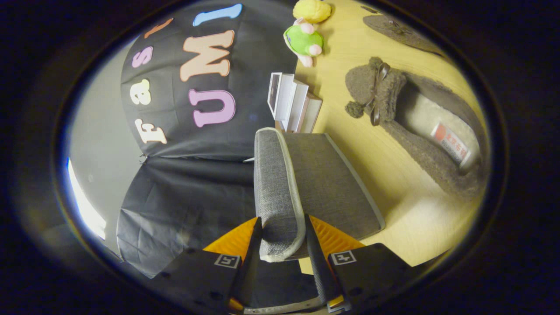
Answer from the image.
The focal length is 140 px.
Operator: Checking: how far is the spot at pixel <182, 203> from my camera right now (meters)?
Robot: About 0.75 m from the camera.
Operator: How far does the camera sit from the spot at pixel <162, 190> (meters)?
Robot: 0.79 m, roughly.
Operator: checking depth order, the spot at pixel <308, 173> or the spot at pixel <321, 129> nearer the camera?
Robot: It looks like the spot at pixel <308, 173> is nearer.
Operator: From the camera, how far is the spot at pixel <170, 141> (meters)?
Robot: Approximately 0.94 m.
Operator: Depth to the spot at pixel <185, 161>, please. (in meters)
Robot: It's 1.01 m away.
